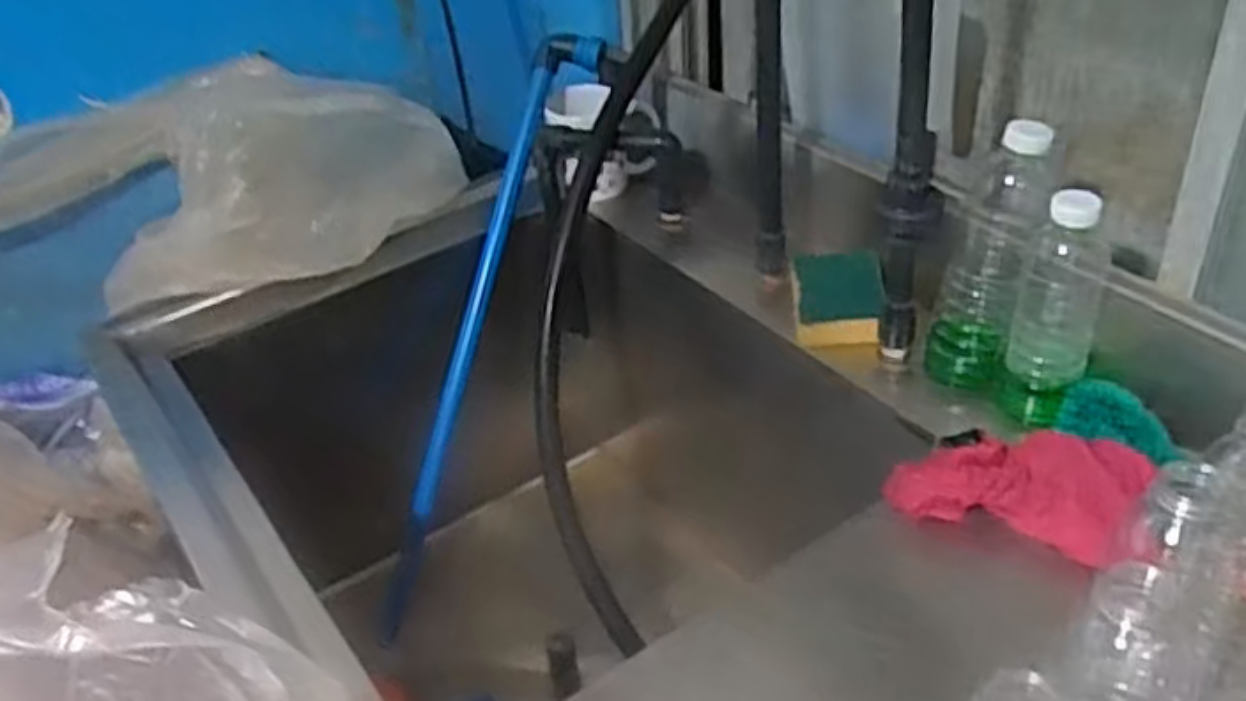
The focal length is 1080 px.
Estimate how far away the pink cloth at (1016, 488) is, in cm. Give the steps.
Endpoints: (890, 472), (1129, 539)
True size ≈ 16.5 cm
Size in pixels = √((1129 − 890)² + (539 − 472)²) = 248 px
Distance = focal length × true size ÷ size in pixels = 1080 × 16.5 ÷ 248 = 71.9 cm
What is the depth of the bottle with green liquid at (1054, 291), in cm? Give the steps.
Endpoints: (1081, 187), (1032, 427)
True size ≈ 17.4 cm
Size in pixels = √((1081 − 1032)² + (427 − 187)²) = 245 px
Distance = focal length × true size ÷ size in pixels = 1080 × 17.4 ÷ 245 = 76.7 cm
